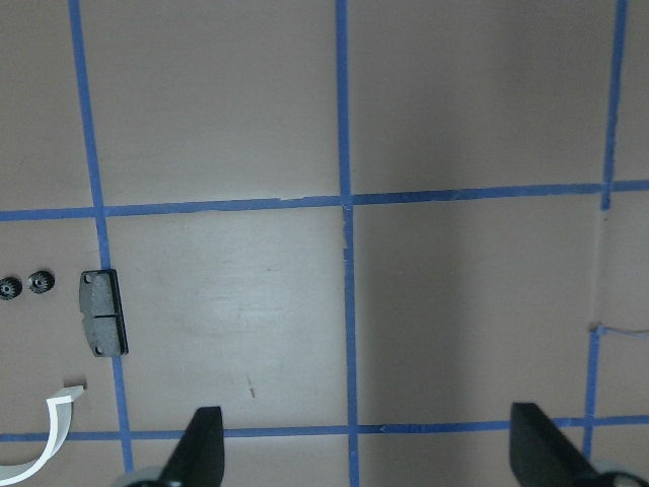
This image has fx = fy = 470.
> the depth at the point at (x=608, y=371)? Reply in plain English.
Looking through the camera, the point at (x=608, y=371) is about 0.470 m away.
> Need depth of the point at (x=539, y=28) from the camera. Reply in plain English.
As far as I can tell, the point at (x=539, y=28) is 0.415 m from the camera.
> depth from camera for the block at (x=104, y=312)
Reply in plain English.
The distance from the camera to the block at (x=104, y=312) is 0.463 m.
